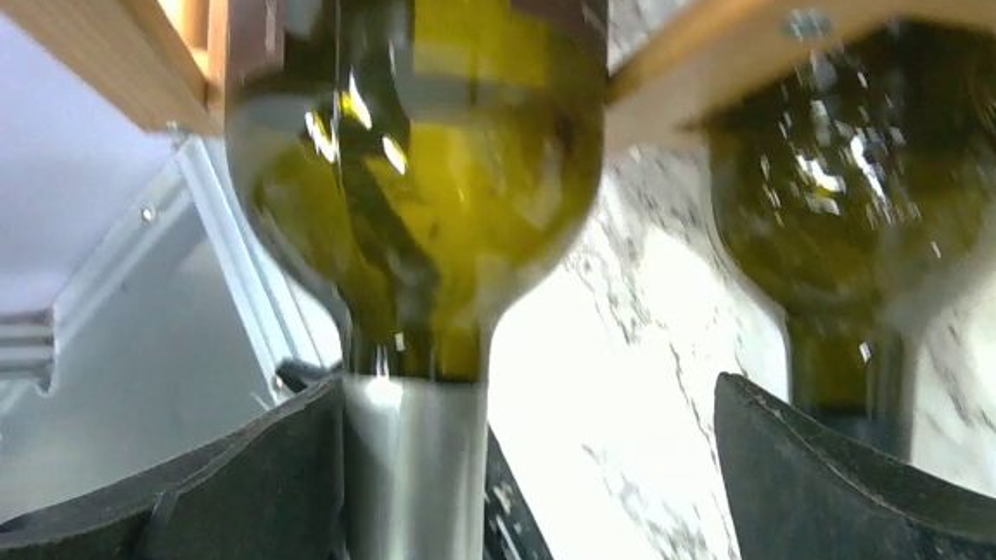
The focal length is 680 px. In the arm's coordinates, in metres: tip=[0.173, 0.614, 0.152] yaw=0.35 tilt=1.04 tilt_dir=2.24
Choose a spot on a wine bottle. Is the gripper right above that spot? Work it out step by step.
Wine bottle: at (874, 173)
Where the gripper would land: (532, 392)
Gap right in the picture ≈ 0.069 m
Gap up in the picture ≈ 0.044 m
Picture right, in the arm's axes = (cos(yaw), sin(yaw)) = (cos(0.35), sin(0.35)) = (0.939, 0.343)
Picture up, in the arm's axes = (-sin(yaw), cos(yaw)) = (-0.343, 0.939)
Move = gap right × picture right + gap up × picture up = 0.069 × (0.939, 0.343) + 0.044 × (-0.343, 0.939) = (0.050, 0.065) m
Target = tip + move = (0.173, 0.614) + (0.050, 0.065) = (0.223, 0.679) m
Length of the move = √(0.050² + 0.065²) = 0.082 m
Lined up (within 0.02 m)? 0.082 ≥ 0.02, so no
